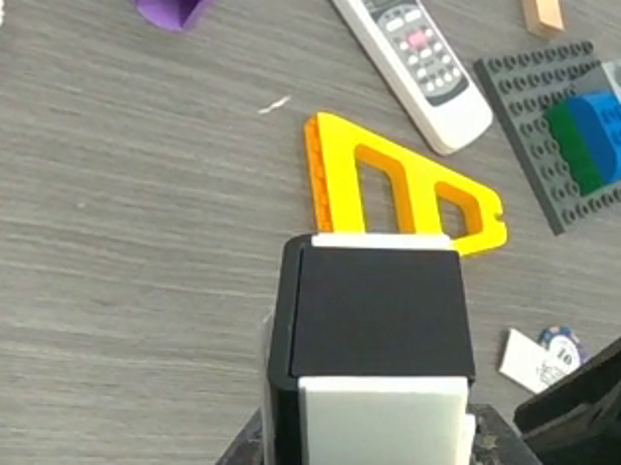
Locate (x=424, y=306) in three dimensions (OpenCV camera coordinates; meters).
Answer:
(0.013, 0.009, 0.098)

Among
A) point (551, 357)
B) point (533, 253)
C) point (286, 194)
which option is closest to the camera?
point (286, 194)

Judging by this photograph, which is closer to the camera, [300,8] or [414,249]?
[414,249]

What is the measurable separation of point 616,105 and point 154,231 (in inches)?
12.88

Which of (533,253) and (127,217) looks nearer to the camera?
(127,217)

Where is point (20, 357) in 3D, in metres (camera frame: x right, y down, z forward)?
(-0.115, 0.051, 0.352)

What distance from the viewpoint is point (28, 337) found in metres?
0.36

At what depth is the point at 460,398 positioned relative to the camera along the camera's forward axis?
90 mm

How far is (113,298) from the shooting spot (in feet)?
1.25

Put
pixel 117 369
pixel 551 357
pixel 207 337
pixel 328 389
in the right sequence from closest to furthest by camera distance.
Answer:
pixel 328 389
pixel 117 369
pixel 207 337
pixel 551 357

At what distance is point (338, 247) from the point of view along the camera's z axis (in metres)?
0.11

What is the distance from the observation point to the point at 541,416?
35.6 centimetres

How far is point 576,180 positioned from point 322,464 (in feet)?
1.67

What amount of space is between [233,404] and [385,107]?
21.2 cm

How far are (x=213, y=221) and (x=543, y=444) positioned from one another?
0.640 feet

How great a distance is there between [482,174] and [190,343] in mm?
235

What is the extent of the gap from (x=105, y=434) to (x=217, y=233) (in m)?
0.11

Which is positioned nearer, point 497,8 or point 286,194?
point 286,194

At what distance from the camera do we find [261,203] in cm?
44.2

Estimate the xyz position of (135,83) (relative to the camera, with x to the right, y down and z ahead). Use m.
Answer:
(-0.083, -0.071, 0.431)

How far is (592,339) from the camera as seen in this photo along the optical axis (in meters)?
0.54

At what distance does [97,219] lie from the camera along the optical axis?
1.289 feet

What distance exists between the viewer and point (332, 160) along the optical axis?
1.495ft
